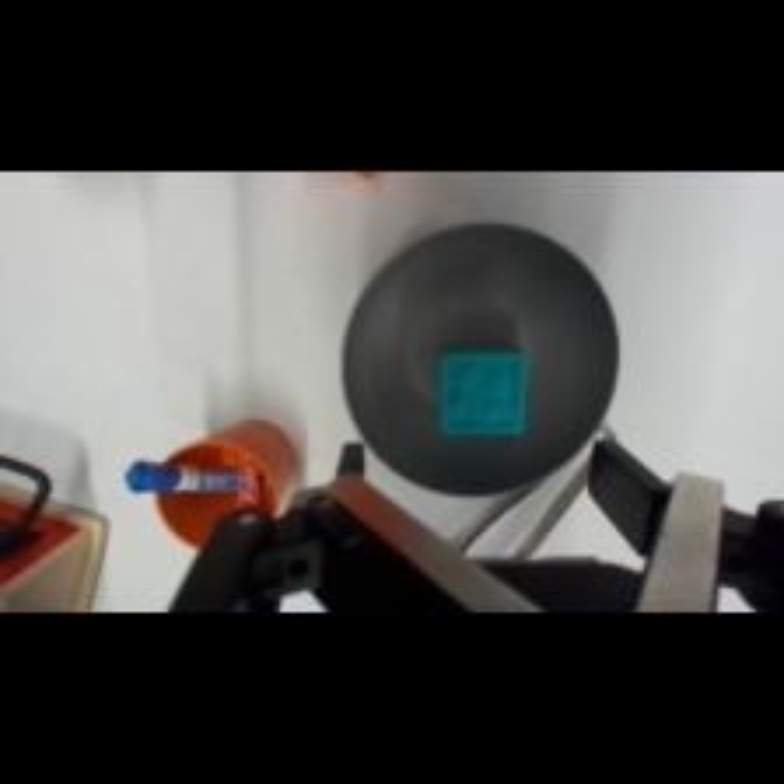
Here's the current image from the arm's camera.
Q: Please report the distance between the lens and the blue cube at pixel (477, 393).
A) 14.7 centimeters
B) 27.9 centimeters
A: B) 27.9 centimeters
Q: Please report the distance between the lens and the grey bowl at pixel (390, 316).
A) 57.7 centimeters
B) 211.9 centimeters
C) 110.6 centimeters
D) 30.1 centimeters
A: D) 30.1 centimeters
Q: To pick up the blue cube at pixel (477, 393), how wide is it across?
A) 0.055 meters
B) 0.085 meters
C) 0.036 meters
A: A) 0.055 meters
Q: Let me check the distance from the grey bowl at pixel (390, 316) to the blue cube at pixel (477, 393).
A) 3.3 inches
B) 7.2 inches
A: A) 3.3 inches
